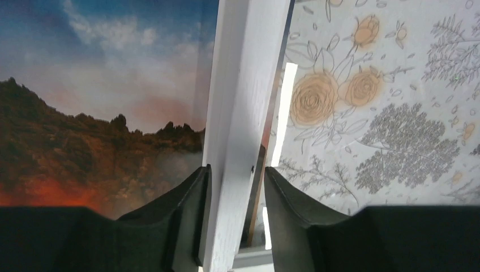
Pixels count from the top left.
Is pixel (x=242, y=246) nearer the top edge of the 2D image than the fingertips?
no
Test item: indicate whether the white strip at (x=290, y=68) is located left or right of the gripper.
right
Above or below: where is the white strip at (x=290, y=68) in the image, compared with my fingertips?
above
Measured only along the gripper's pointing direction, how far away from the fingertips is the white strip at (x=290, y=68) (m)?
0.054
